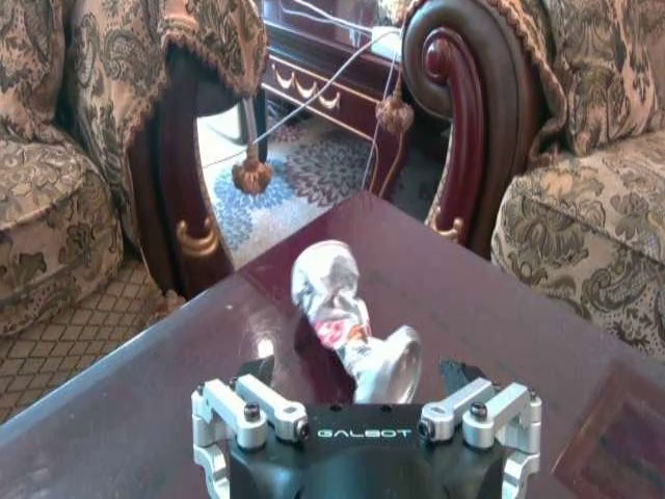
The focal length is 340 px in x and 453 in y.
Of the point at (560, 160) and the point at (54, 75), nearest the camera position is the point at (54, 75).
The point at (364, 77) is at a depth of 100.7 cm.
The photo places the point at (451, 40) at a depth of 73.0 cm.
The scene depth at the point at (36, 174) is 53.2 cm.
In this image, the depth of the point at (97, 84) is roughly 58.0 cm.
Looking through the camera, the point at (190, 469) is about 20.8 cm away.
